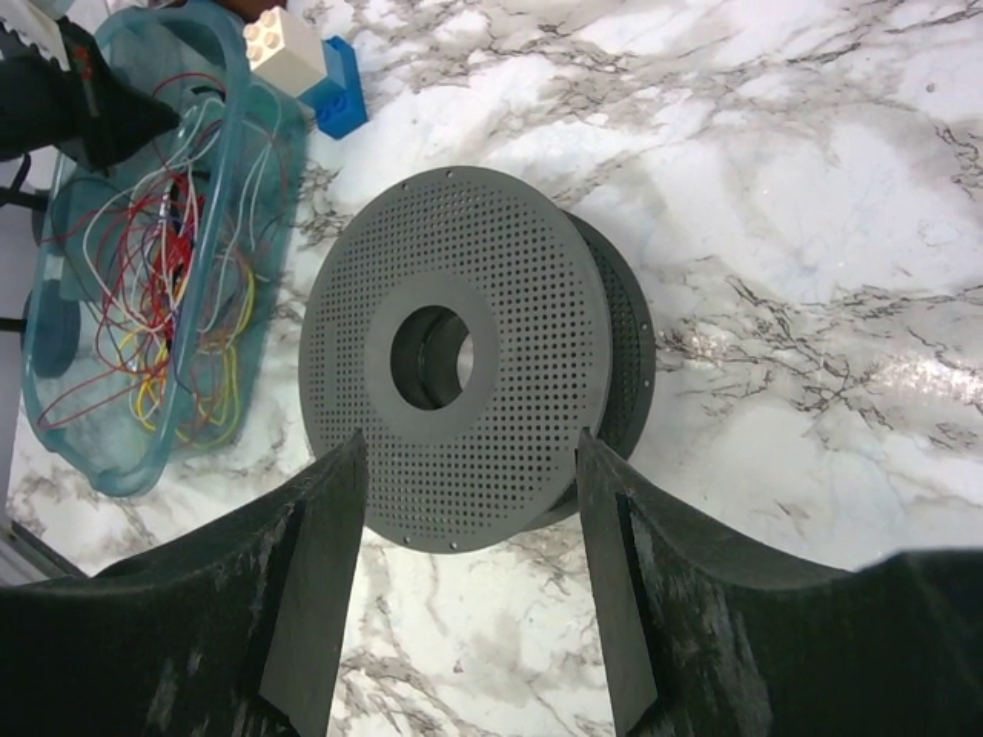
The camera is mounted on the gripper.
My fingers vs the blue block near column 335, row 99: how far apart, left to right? Left: 0.11m
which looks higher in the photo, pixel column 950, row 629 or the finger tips The finger tips
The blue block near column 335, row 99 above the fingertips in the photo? Yes
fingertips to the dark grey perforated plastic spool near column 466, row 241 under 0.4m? Yes
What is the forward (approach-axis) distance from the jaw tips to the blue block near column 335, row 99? About 0.34m
